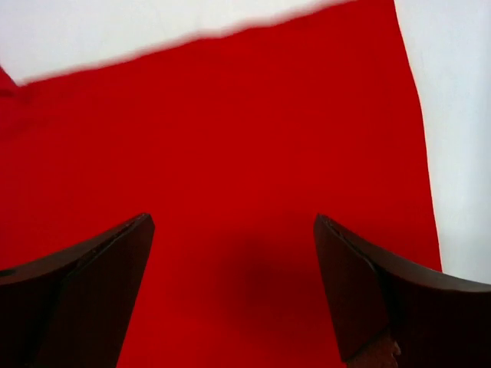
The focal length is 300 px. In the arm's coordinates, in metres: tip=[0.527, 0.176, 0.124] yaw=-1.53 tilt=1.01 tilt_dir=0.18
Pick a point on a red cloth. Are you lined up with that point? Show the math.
Red cloth: pixel (246, 133)
Going straight down, the gripper lands at: (265, 221)
Offset right in the picture: about -0.017 m
Offset up in the picture: about 0.076 m
Picture right, in the arm's axes = (cos(yaw), sin(yaw)) = (cos(-1.53), sin(-1.53)) = (0.041, -0.999)
Picture up, in the arm's axes = (-sin(yaw), cos(yaw)) = (0.999, 0.041)
Move = offset right * picture right + offset up * picture up = -0.017 * (0.041, -0.999) + 0.076 * (0.999, 0.041) = (0.075, 0.020) m
Goal = tip + move = (0.527, 0.176) + (0.075, 0.020) = (0.602, 0.196) m
Length of the move = sqrt(0.075^2 + 0.020^2) = 0.078 m
Lined up (within 0.02 m)? 0.078 >= 0.02, so no
